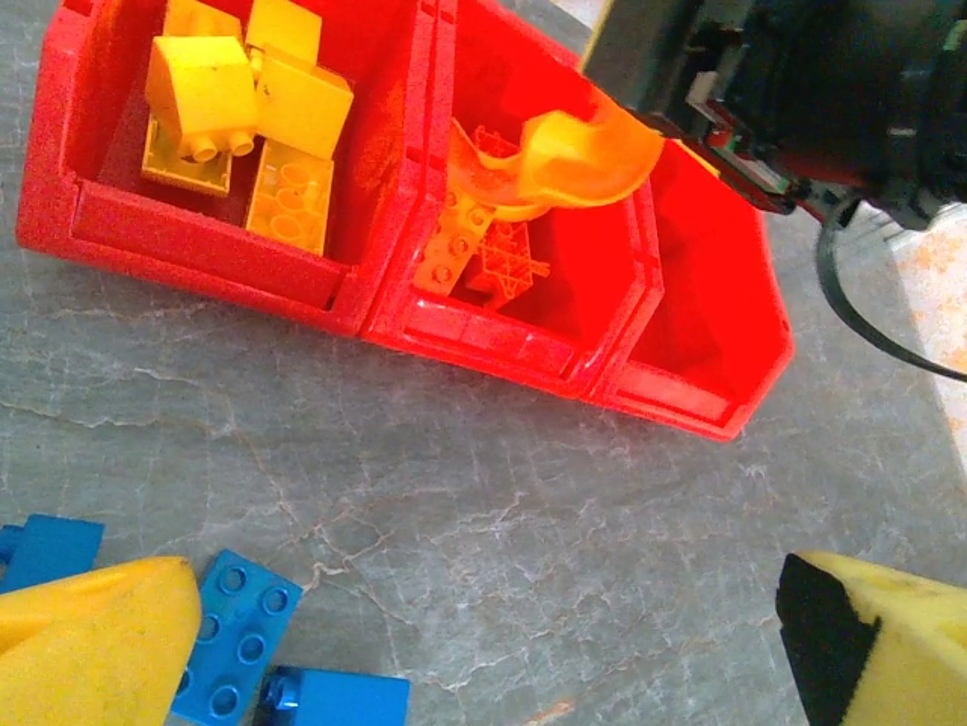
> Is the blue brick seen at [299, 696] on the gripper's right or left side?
The blue brick seen at [299, 696]? left.
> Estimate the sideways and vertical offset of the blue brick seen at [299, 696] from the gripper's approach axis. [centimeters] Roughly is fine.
Move the gripper 6 cm to the left and 10 cm down.
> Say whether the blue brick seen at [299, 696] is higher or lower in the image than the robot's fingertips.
In the image, the blue brick seen at [299, 696] appears lower than the robot's fingertips.
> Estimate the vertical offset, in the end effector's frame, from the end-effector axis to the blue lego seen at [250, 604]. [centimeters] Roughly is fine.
The gripper's vertical error to the blue lego seen at [250, 604], expressed in its own frame, is 9 cm down.
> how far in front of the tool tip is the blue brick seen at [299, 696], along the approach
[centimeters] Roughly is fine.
5 cm along the approach axis.
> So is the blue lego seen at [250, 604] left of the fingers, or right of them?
Left for the blue lego seen at [250, 604].
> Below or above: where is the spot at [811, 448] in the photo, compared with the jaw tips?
The spot at [811, 448] appears above the jaw tips in the photo.
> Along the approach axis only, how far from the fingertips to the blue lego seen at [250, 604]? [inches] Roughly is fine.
3 in in the pointing direction.
